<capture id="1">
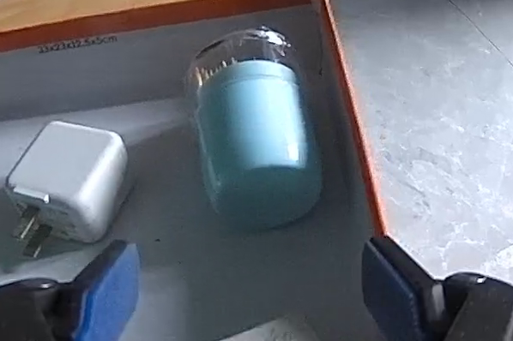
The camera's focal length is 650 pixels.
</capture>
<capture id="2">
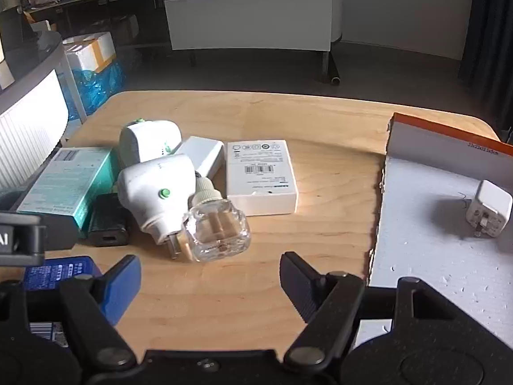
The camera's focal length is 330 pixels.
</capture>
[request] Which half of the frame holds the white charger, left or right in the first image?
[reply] left
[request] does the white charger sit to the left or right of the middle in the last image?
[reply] right
